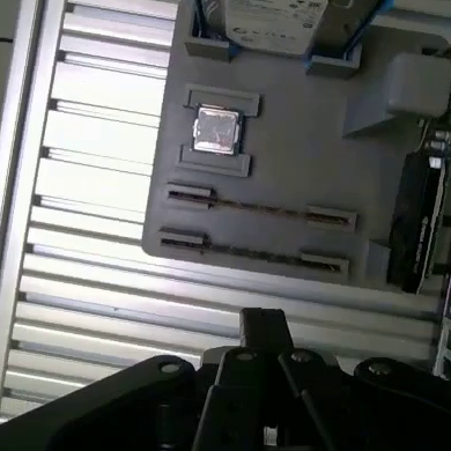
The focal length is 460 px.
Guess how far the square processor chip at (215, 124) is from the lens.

Roughly 34.6 cm.

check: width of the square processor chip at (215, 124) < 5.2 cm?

Yes

